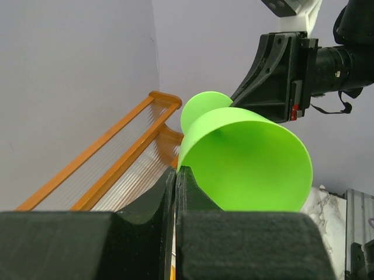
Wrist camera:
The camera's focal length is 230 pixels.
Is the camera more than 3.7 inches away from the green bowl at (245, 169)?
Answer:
Yes.
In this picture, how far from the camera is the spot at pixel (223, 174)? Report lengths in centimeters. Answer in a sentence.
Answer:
The depth of the spot at pixel (223, 174) is 18.8 centimeters.
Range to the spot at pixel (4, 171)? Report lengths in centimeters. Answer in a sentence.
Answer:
The depth of the spot at pixel (4, 171) is 48.1 centimeters.
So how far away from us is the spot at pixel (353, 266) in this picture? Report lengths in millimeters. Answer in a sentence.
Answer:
Looking through the camera, the spot at pixel (353, 266) is about 585 millimeters away.
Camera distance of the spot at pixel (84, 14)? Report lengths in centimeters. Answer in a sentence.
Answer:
The camera sees the spot at pixel (84, 14) at a depth of 53.1 centimeters.
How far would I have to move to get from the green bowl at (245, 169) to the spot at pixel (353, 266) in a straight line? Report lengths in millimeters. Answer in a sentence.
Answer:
Taking depth into account, the green bowl at (245, 169) and the spot at pixel (353, 266) are 626 millimeters apart.
